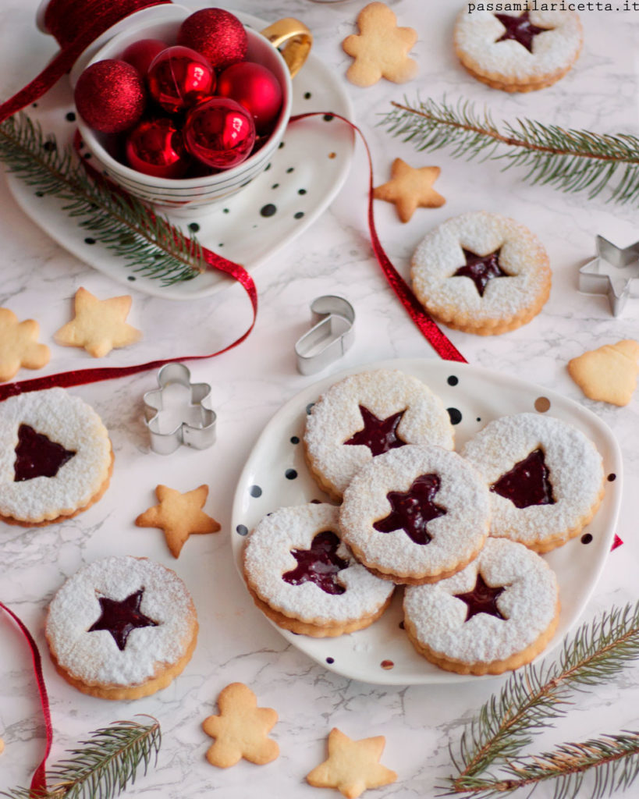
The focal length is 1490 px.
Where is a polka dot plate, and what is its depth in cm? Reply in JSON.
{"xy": [468, 417], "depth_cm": 68.0}
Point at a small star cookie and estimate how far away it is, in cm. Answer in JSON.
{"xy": [98, 324], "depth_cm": 70.2}
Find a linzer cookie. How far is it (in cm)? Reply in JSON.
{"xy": [485, 612], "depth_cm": 62.4}
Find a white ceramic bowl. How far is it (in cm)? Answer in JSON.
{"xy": [191, 186], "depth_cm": 66.8}
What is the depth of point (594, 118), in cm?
74.7
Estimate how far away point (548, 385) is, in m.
0.69
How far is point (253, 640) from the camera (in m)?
0.65
